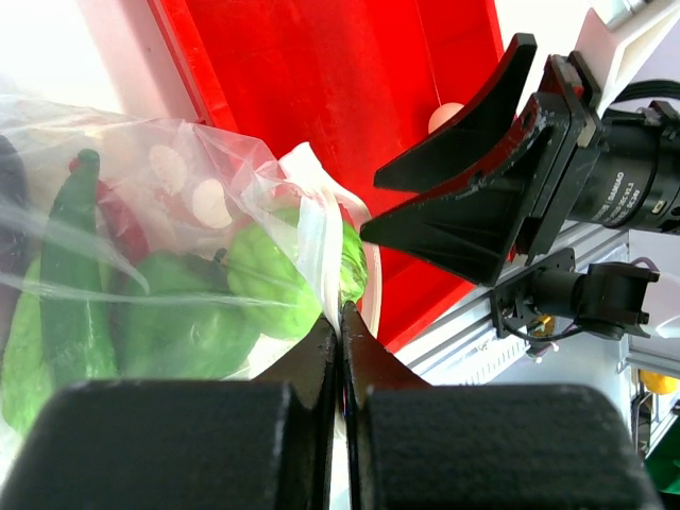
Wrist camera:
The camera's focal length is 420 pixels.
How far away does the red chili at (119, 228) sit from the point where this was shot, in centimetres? 25.4 cm
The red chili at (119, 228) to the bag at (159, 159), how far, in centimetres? 5.2 cm
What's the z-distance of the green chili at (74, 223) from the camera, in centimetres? 24.3 cm
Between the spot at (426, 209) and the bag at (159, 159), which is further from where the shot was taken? the bag at (159, 159)
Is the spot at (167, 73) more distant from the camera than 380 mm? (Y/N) N
